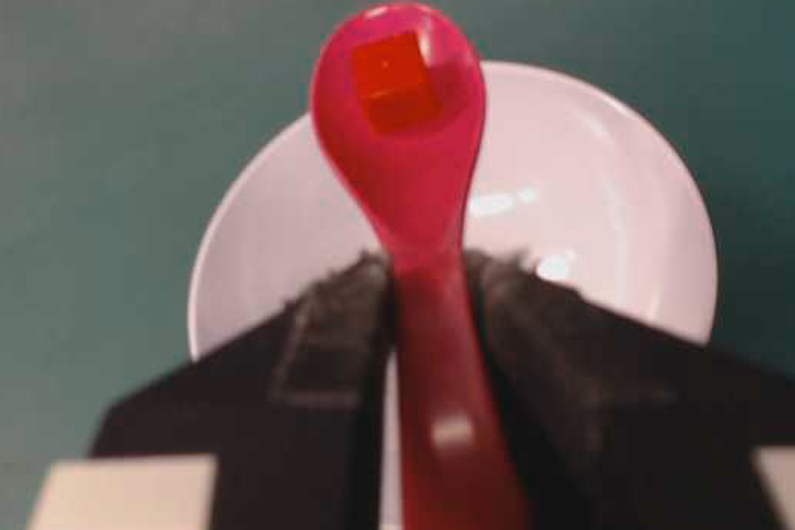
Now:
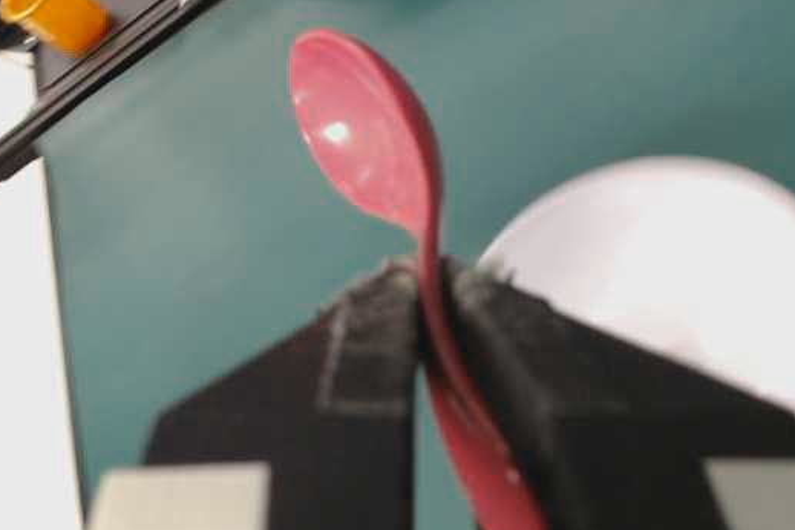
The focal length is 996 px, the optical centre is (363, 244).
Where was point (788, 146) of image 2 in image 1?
[649, 105]
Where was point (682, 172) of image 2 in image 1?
[540, 82]
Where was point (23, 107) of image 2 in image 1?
out of view
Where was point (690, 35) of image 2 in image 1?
out of view
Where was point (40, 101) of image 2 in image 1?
out of view
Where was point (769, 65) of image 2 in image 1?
[646, 19]
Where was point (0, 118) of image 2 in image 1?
out of view
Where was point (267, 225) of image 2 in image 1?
[35, 80]
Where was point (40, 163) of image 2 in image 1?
out of view
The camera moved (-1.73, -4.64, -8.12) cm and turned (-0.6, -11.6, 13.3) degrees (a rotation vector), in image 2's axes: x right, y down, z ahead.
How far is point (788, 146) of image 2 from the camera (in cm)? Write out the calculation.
Match in image 1: (649, 105)
Lens distortion: small
Corrected for the turn = (649, 105) rotated by (0.6, 11.6, -13.3) degrees = (837, -9)
Parallax in y = -9 - 146 = -155 px
Pixels from centre = -9 - 244 = -253 px
Depth = (focal length * move down - pixels from centre * move ahead) / parallax = (996 * (-4.64) - (-253) * (-8.12)) / (-155) = (-4621.44 - 2054.36) / (-155) = -6675.8 / (-155) = 43.1 cm
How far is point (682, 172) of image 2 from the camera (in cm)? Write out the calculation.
Match in image 1: (540, 82)
Lens distortion: small
Corrected for the turn = (540, 82) rotated by (0.6, 11.6, -13.3) degrees = (710, -1)
Parallax in y = -1 - 172 = -173 px
Pixels from centre = -1 - 244 = -245 px
Depth = (focal length * move down - pixels from centre * move ahead) / parallax = (996 * (-4.64) - (-245) * (-8.12)) / (-173) = (-4621.44 - 1989.4) / (-173) = -6610.84 / (-173) = 38.2 cm
